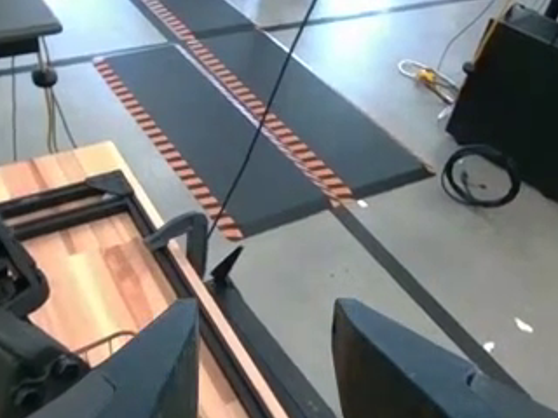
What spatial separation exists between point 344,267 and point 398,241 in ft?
0.883

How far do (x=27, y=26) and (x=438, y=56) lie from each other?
109.54 inches

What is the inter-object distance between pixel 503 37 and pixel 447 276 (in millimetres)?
990

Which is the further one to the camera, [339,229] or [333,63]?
[333,63]

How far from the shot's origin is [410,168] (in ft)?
8.242

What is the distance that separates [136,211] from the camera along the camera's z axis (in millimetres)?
853

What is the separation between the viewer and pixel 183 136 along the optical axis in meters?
2.434

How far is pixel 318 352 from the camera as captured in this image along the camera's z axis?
1725 mm

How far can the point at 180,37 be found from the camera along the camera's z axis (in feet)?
10.218

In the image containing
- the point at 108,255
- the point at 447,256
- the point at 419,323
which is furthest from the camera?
the point at 447,256

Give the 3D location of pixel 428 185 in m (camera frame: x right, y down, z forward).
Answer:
(0.610, -0.096, 2.433)

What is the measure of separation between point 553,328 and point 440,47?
200.9 cm

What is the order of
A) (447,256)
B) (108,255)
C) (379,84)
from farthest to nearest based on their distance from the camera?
1. (379,84)
2. (447,256)
3. (108,255)

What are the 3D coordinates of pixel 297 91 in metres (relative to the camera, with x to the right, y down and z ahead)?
(0.083, -0.586, 2.871)

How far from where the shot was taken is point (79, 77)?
2.692 m

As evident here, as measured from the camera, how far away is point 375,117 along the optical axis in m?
2.782

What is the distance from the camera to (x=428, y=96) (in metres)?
2.992

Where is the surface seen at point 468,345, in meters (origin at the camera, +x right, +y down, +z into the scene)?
(0.588, 0.432, 1.837)

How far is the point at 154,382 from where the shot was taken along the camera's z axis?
0.069 metres

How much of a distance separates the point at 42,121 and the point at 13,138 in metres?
0.169

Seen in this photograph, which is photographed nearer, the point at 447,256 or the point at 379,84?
the point at 447,256

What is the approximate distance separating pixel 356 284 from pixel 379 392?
1.901 meters

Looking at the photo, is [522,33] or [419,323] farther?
[522,33]
